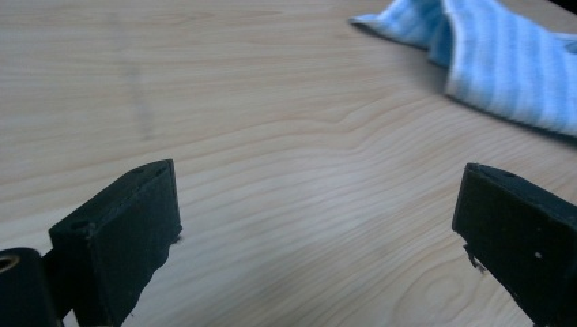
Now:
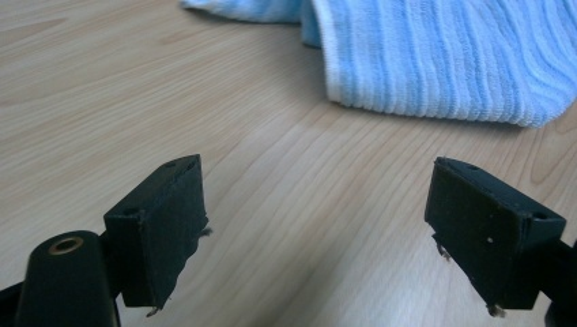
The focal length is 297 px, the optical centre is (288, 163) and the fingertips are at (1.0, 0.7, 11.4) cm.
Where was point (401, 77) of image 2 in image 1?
[503, 85]
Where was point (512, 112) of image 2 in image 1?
out of view
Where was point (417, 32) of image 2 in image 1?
[522, 59]
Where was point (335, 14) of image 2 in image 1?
[468, 34]
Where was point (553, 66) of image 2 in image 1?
out of view
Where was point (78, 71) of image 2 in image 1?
[286, 37]
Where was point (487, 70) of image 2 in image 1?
[574, 95]
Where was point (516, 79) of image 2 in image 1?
out of view
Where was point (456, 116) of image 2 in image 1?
[541, 123]
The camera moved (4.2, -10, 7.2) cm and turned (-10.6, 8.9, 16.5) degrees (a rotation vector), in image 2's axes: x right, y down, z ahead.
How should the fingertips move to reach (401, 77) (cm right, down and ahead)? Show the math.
Same point in image 1: (503, 85)
Lens distortion: small
With the camera's turn undone = (503, 85) rotated by (10.6, -8.9, -16.5) degrees = (417, -20)
Parallax in y = -20 - 77 = -97 px
Pixels from centre = -20 - 163 = -183 px
Depth = (focal length * move down - pixels from centre * move ahead) / parallax = (297 * (-10) - (-183) * 7.2) / (-97) = (-2970 - (-1317.6)) / (-97) = -1652.4 / (-97) = 17.0 cm
Right of the camera = (x - centre x) * depth / focal length = (401 - 288) * 17.0 / 297 = 6.5 cm
Down from the camera = (y - centre y) * depth / focal length = (77 - 163) * 17.0 / 297 = -4.9 cm
From the fingertips = (right, down, depth) - fingertips = (6.5, -4.9, 17.0) - (1.0, 0.7, 11.4) = (5.5, -5.6, 5.6) cm
Between the fingers? no
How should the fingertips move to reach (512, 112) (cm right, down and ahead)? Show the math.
Same point in image 1: out of view, so can't triangulate
Depth ~ 17.5 cm
Right of the camera ~ 13.4 cm
Down from the camera ~ -3.1 cm
From the fingertips = (right, down, depth) - fingertips = (13.4, -3.1, 17.5) - (1.0, 0.7, 11.4) = (12.4, -3.8, 6.1) cm
Between the fingers? no
